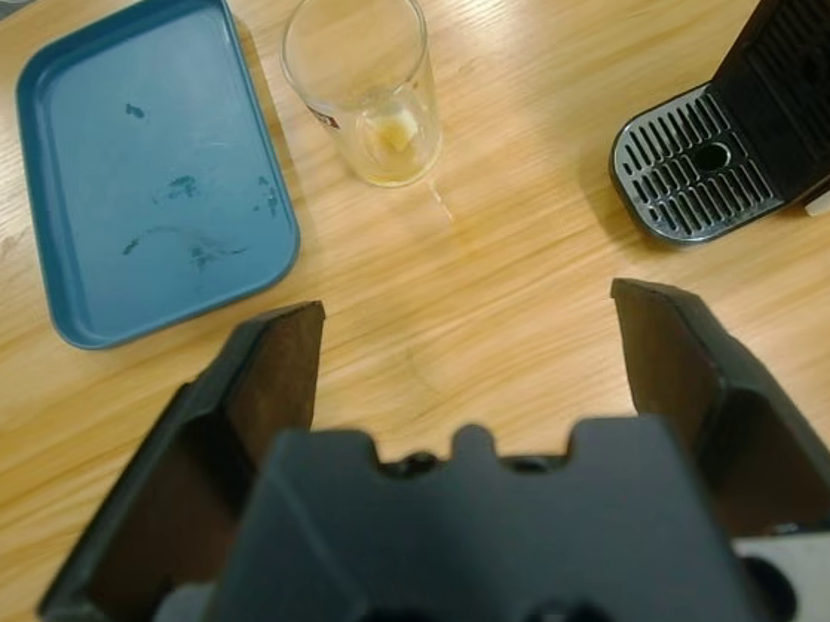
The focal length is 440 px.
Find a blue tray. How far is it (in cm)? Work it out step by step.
Location: (141, 172)
Endpoints: (30, 203), (266, 127)
Span in the image = √((266 − 30)² + (203 − 127)²) = 248 px
Real span ≈ 16.8 cm
Depth = focal length × real span ÷ span in the image = 440 × 16.8 ÷ 248 = 29.8 cm
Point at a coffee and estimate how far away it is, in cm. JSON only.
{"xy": [395, 135], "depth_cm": 23.2}
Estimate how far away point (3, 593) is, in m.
0.265
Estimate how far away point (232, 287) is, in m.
0.279
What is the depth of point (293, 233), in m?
0.274
